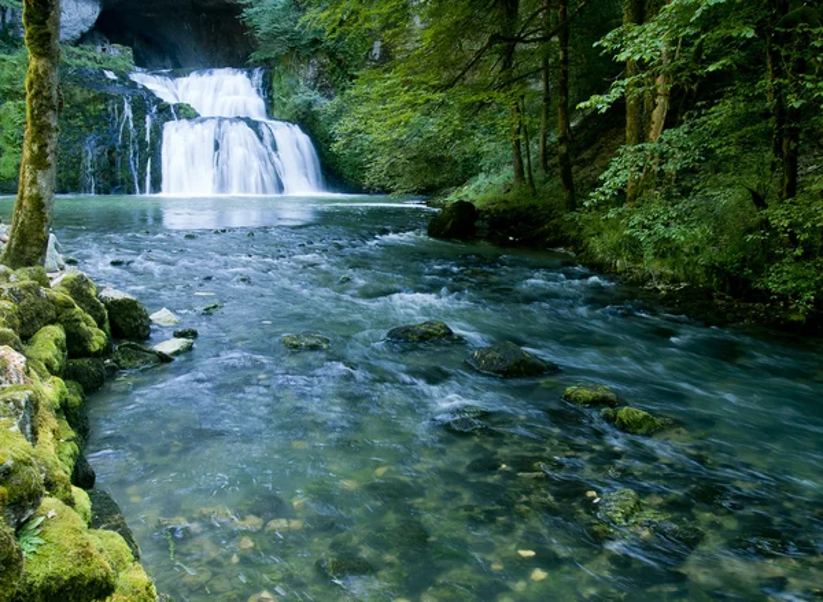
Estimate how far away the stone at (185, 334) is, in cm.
669.9
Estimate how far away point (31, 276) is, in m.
5.520
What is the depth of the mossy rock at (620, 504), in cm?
349.4
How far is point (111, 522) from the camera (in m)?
2.846
